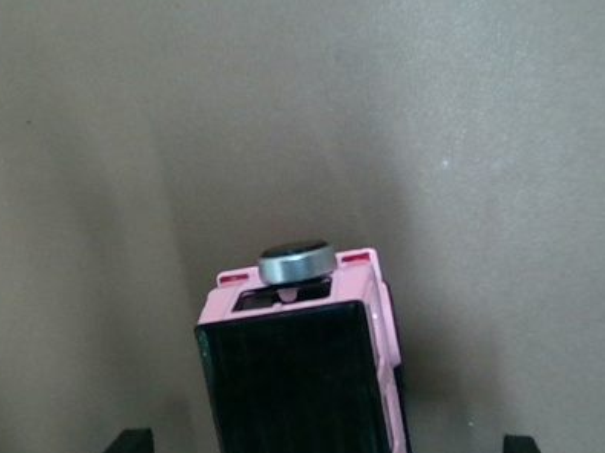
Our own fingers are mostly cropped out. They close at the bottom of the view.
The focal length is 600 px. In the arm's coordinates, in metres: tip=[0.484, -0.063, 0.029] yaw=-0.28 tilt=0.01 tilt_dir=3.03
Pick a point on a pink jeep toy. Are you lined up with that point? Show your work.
Pink jeep toy: pixel (296, 331)
Going straight down, the gripper lands at: (333, 449)
Gap right in the picture ≈ -0.007 m
Gap up in the picture ≈ 0.041 m
Picture right, in the arm's axes = (cos(yaw), sin(yaw)) = (cos(-0.28), sin(-0.28)) = (0.961, -0.276)
Picture up, in the arm's axes = (-sin(yaw), cos(yaw)) = (0.276, 0.961)
Move = gap right × picture right + gap up × picture up = -0.007 × (0.961, -0.276) + 0.041 × (0.276, 0.961) = (0.005, 0.041) m
Target = tip + move = (0.484, -0.063) + (0.005, 0.041) = (0.489, -0.022) m
Distance to move = √(0.005² + 0.041²) = 0.041 m
Lined up (within 0.02 m)? 0.041 ≥ 0.02, so no
